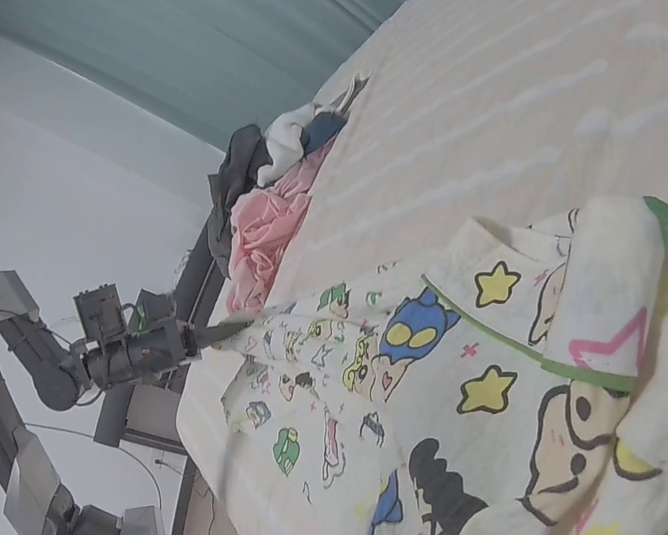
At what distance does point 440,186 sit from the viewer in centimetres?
31.8

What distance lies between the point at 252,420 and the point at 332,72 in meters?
1.868

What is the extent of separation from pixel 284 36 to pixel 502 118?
72.87 inches

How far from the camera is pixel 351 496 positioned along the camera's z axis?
212 mm

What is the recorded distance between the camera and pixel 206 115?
2.529 metres

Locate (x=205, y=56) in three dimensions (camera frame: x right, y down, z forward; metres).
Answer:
(-0.741, -1.138, 2.058)

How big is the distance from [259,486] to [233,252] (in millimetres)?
463

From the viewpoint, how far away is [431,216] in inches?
12.09

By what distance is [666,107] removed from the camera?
0.480 ft

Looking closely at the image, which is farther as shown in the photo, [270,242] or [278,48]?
[278,48]

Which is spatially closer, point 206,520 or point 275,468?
point 275,468

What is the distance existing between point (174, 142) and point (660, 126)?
2.980m

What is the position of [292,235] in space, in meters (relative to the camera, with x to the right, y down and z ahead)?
(-0.076, -0.058, 0.720)

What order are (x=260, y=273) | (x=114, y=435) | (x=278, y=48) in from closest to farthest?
(x=260, y=273) → (x=278, y=48) → (x=114, y=435)

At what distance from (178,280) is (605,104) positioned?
277.5 centimetres

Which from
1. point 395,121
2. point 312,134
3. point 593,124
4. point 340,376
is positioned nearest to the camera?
point 593,124

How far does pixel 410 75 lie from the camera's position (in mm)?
597

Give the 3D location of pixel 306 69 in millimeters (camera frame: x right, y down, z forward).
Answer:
(-183, -1001, 1955)

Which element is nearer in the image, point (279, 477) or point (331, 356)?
point (331, 356)

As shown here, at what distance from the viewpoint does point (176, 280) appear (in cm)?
271.8

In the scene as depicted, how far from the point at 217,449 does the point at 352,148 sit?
53.7cm

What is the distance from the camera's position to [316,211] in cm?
63.8

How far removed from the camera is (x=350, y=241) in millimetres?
437
